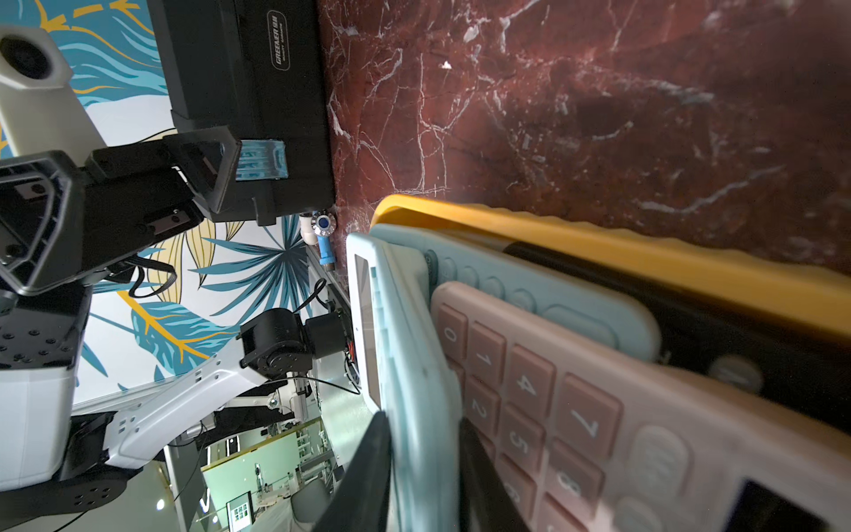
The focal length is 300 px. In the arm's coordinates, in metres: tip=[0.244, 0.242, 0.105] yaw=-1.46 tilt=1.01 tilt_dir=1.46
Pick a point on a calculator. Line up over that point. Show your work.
Calculator: at (622, 444)
Spot straight below the gripper: (482, 399)
Error right in the picture ≈ 0.042 m
Error up in the picture ≈ 0.015 m (measured parallel to the ground, though from here the point appears below the landing spot)
Picture right, in the arm's axes = (cos(yaw), sin(yaw)) = (cos(-1.46), sin(-1.46)) = (0.111, -0.994)
Picture up, in the arm's axes = (-sin(yaw), cos(yaw)) = (0.994, 0.111)
Move = error right * picture right + error up * picture up = 0.042 * (0.111, -0.994) + 0.015 * (0.994, 0.111) = (0.020, -0.040) m
New position = tip + move = (0.244, 0.242) + (0.020, -0.040) = (0.264, 0.202) m
Length of the move = sqrt(0.020^2 + (-0.040)^2) = 0.045 m
Lined up before the move (within 0.02 m)? 0.045 >= 0.02, so no
